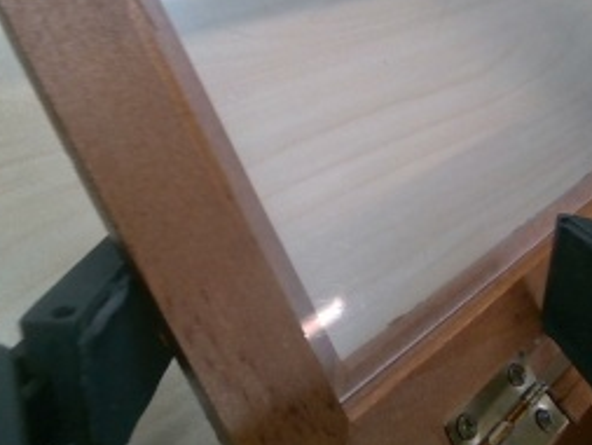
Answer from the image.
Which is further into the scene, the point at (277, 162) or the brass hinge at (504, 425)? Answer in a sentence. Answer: Of the point at (277, 162) and the brass hinge at (504, 425), the one with the larger depth is the point at (277, 162).
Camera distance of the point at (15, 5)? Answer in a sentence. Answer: Along the camera's viewing axis, the point at (15, 5) is 6.4 cm out.
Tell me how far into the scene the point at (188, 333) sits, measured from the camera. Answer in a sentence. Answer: The point at (188, 333) has a depth from the camera of 6.7 cm.
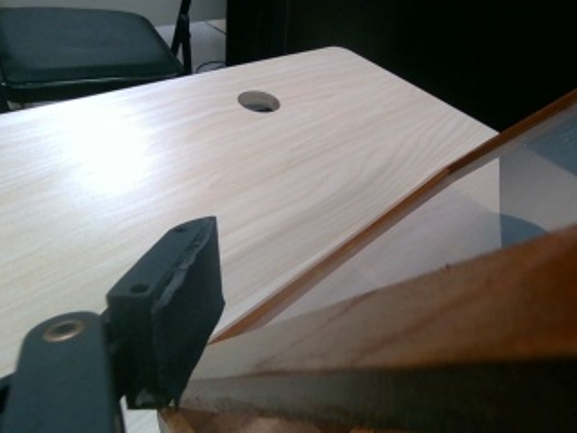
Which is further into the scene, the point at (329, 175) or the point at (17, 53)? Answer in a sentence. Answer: Of the point at (329, 175) and the point at (17, 53), the one with the larger depth is the point at (17, 53).
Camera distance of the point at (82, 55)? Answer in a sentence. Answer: Along the camera's viewing axis, the point at (82, 55) is 92.8 cm out.
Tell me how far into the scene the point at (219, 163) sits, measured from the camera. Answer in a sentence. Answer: The point at (219, 163) has a depth from the camera of 36.8 cm.
